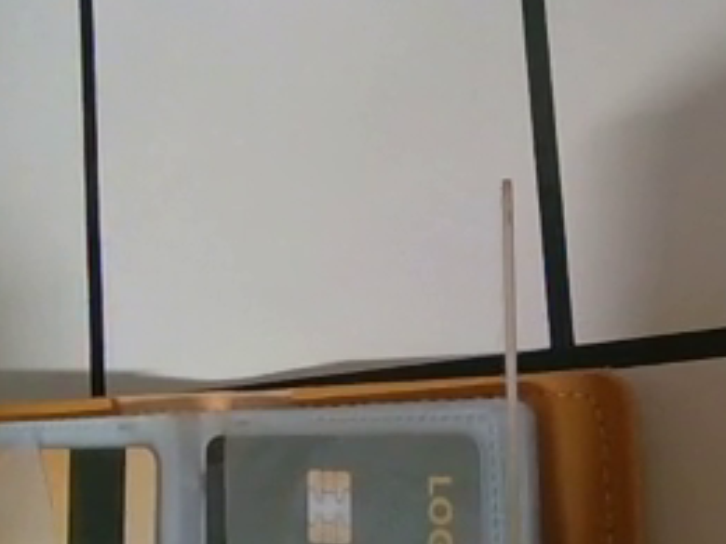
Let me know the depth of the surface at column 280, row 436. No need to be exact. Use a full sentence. Measured from the camera, the surface at column 280, row 436 is 17 cm away.
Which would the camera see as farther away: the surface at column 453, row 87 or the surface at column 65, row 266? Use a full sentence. As for the surface at column 453, row 87 and the surface at column 65, row 266, the farther away is the surface at column 65, row 266.
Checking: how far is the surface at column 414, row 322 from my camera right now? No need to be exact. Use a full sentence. Along the camera's viewing axis, the surface at column 414, row 322 is 18 cm out.
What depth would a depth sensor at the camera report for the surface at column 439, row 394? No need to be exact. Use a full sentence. The depth of the surface at column 439, row 394 is 16 cm.
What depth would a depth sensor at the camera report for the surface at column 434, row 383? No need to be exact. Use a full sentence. As far as I can tell, the surface at column 434, row 383 is 16 cm from the camera.
